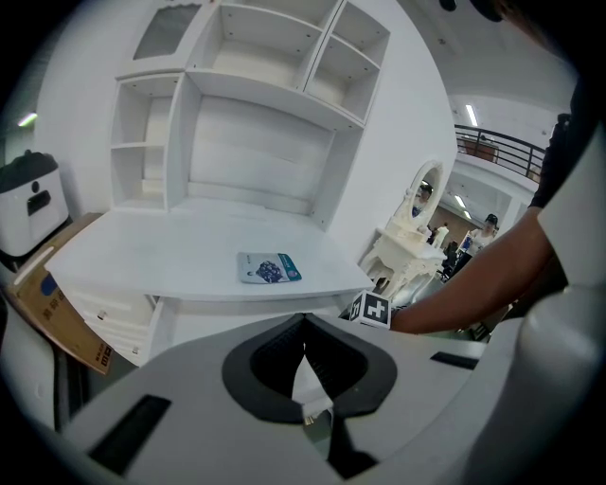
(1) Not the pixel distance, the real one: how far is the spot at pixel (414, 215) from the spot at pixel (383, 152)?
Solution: about 914mm
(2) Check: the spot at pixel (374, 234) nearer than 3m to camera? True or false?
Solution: true
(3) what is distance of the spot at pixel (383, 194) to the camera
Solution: about 1033mm
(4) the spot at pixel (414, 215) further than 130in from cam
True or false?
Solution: false
